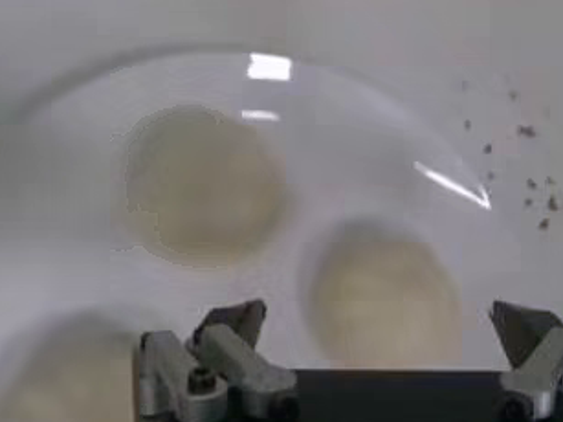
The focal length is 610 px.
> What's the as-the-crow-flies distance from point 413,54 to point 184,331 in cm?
24.2 centimetres.
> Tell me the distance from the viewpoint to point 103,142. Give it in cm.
31.7 centimetres.
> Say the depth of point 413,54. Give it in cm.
41.4 centimetres.
